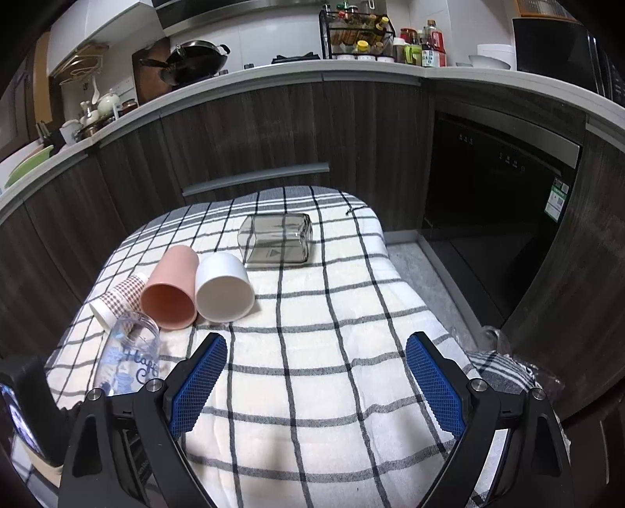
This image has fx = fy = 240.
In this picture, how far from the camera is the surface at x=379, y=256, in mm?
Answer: 336 mm.
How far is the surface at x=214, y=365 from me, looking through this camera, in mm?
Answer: It's 94 mm away.
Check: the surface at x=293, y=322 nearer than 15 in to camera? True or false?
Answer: True
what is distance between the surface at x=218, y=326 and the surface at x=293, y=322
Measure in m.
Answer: Close to 0.091 m.
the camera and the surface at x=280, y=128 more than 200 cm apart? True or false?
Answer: False
